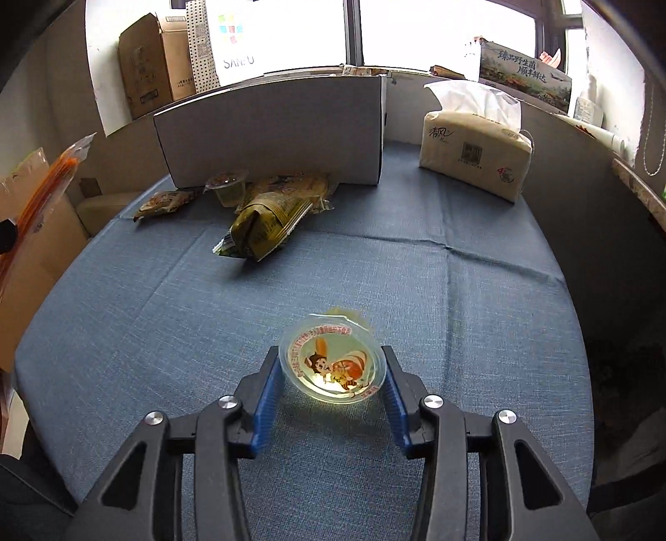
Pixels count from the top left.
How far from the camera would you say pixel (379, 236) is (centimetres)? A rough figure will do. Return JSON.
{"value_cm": 20}

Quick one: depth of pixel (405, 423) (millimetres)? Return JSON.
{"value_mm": 69}

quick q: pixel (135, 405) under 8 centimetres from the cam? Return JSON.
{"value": false}

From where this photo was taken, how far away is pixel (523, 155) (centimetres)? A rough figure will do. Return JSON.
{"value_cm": 19}

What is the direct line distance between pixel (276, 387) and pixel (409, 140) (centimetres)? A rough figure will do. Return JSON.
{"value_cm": 44}

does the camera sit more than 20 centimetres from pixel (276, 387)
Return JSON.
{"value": false}

